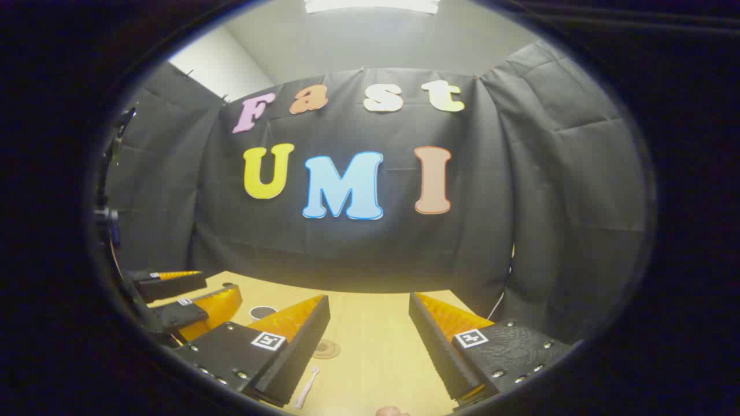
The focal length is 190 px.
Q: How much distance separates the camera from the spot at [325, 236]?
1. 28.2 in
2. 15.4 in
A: 1.
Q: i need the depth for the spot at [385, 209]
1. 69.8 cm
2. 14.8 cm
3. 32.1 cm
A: 1.
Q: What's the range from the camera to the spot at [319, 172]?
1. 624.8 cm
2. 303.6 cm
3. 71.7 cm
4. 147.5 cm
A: 3.
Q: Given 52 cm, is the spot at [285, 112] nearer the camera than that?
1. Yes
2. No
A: 2.
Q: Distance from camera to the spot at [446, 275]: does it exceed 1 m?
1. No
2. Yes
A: 1.
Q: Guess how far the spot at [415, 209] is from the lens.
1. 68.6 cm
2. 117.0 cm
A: 1.
